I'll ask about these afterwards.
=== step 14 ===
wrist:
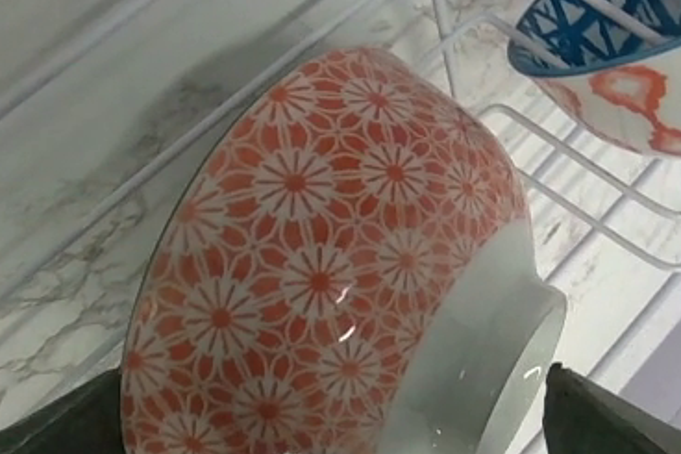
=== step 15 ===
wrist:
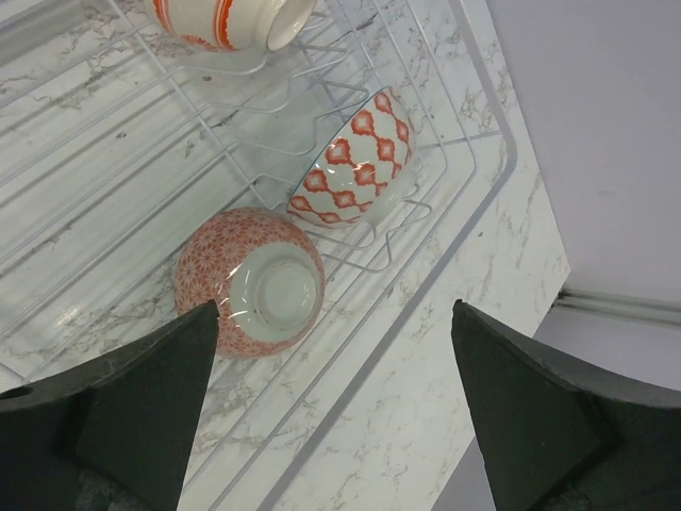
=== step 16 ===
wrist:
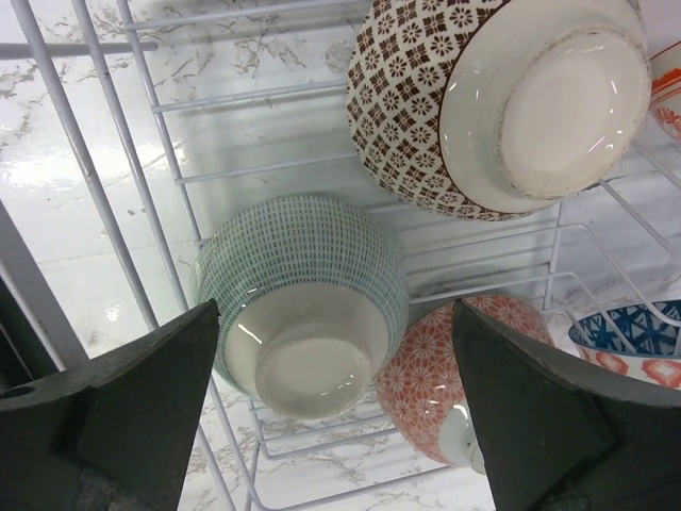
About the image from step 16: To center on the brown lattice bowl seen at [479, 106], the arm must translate right.
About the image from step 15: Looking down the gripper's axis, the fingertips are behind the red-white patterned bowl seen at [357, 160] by 5.2 in.
